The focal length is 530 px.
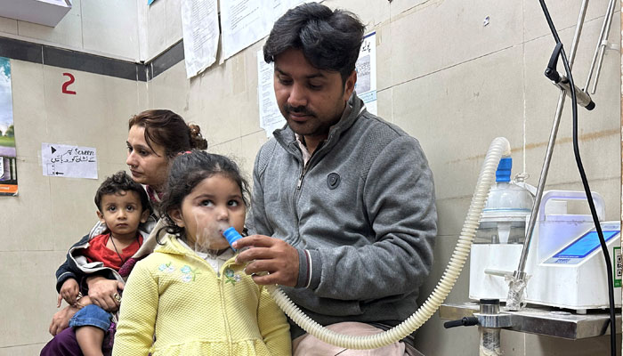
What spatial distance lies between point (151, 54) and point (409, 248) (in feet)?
7.97

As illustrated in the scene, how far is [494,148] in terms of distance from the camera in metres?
1.03

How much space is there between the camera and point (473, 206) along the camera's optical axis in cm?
99

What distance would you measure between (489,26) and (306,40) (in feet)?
1.58

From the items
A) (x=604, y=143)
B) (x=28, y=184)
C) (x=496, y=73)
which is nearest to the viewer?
(x=604, y=143)

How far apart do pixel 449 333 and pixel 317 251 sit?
50cm

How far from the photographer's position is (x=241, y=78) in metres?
2.29

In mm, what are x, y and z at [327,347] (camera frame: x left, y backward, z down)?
(-36, -1170, 374)

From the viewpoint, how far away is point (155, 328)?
46.3 inches

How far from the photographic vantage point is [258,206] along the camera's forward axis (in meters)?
1.46

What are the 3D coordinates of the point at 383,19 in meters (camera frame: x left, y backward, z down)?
(-0.22, -1.59, -0.48)

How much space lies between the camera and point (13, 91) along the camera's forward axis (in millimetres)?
2691

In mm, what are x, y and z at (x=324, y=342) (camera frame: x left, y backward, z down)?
(-28, -1156, 358)

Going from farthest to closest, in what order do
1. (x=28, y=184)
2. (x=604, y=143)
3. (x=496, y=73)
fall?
1. (x=28, y=184)
2. (x=496, y=73)
3. (x=604, y=143)

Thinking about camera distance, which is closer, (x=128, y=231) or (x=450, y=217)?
(x=450, y=217)

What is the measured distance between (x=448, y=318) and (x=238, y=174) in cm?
56

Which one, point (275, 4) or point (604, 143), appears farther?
point (275, 4)

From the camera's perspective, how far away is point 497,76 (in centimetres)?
128

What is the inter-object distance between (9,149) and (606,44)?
2645 mm

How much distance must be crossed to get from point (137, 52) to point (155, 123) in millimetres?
1537

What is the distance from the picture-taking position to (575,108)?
3.18 ft

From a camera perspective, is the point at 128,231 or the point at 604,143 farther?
the point at 128,231

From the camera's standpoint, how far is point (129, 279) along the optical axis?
3.88 ft
